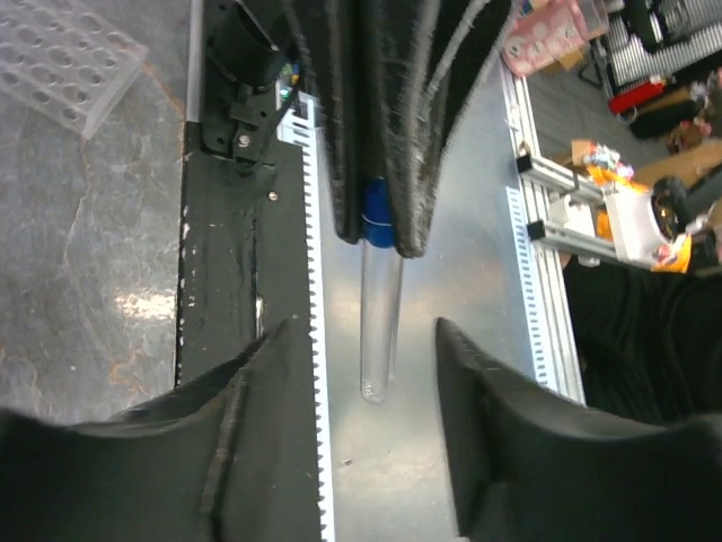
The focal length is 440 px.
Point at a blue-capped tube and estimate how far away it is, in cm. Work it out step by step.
Location: (381, 264)
Endpoints: (362, 290), (399, 292)
Apparent span = √((399 − 362)² + (292 − 290)²) = 37 px
Actual span ≈ 1.1 cm
Depth = focal length × actual span ÷ apparent span = 440 × 1.1 ÷ 37 = 13.1 cm
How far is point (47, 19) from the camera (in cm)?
32.2
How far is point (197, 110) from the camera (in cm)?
38.1
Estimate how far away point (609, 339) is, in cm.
91.6
